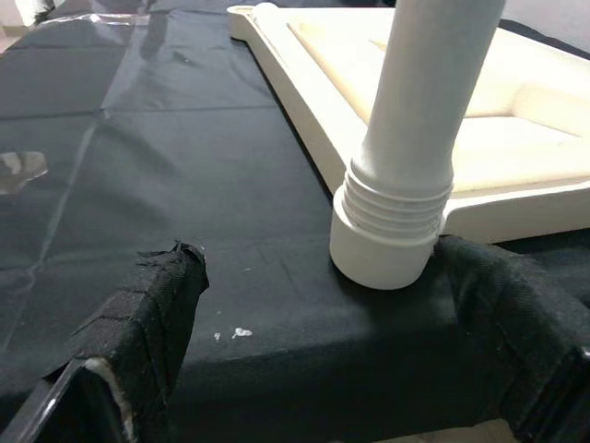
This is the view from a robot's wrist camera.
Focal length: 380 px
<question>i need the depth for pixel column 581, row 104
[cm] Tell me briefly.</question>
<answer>In this image, the depth of pixel column 581, row 104 is roughly 33.6cm.</answer>
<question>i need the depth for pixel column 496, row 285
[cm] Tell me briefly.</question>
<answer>In this image, the depth of pixel column 496, row 285 is roughly 7.7cm.</answer>
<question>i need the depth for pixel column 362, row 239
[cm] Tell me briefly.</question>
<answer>In this image, the depth of pixel column 362, row 239 is roughly 18.2cm.</answer>
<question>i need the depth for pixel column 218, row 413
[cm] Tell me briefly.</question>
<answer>In this image, the depth of pixel column 218, row 413 is roughly 17.2cm.</answer>
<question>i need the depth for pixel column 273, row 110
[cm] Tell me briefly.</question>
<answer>In this image, the depth of pixel column 273, row 110 is roughly 37.2cm.</answer>
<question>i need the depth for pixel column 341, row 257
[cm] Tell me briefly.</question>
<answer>In this image, the depth of pixel column 341, row 257 is roughly 19.9cm.</answer>
